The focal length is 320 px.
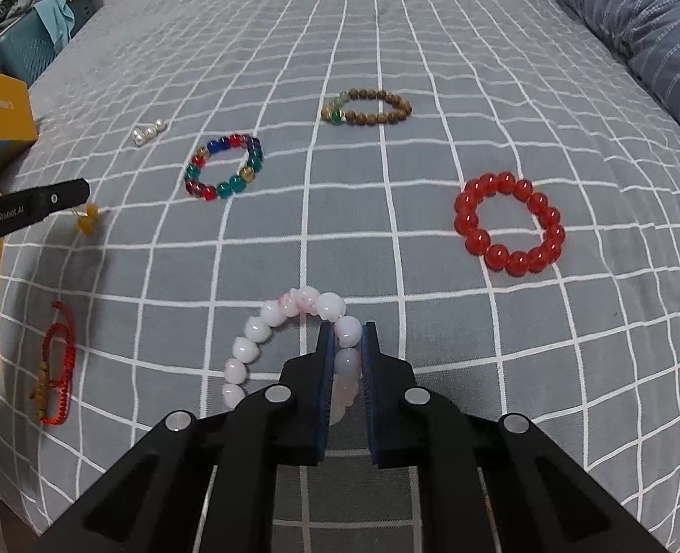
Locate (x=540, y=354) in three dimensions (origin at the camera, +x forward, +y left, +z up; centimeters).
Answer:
(13.8, -10.2, -4.2)

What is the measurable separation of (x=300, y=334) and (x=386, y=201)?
90mm

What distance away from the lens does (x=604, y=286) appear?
0.15 metres

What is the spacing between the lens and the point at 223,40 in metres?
0.34

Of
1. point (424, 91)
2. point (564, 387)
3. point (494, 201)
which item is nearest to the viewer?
point (564, 387)

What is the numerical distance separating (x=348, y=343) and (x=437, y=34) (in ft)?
1.34

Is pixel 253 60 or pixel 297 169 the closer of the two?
pixel 297 169

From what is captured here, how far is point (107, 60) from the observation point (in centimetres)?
40.7

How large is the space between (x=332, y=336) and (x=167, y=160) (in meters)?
0.20

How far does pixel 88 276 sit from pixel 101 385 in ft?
0.26

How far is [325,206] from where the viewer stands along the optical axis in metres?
0.18

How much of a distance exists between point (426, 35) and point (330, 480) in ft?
1.49

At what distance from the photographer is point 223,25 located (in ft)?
1.23

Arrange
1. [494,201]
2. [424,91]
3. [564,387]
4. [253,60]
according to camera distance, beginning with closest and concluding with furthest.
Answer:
[564,387], [494,201], [424,91], [253,60]

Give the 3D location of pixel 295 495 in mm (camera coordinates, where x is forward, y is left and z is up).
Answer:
(120, 21, -100)

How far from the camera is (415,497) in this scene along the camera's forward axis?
116mm

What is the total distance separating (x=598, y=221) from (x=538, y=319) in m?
0.10

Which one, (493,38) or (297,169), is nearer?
(297,169)

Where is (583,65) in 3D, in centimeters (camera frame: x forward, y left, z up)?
(28.6, -35.5, 30.1)

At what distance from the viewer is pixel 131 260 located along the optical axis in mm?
177

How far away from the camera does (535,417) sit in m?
0.12

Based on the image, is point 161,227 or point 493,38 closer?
point 161,227

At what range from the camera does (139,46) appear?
1.330 ft
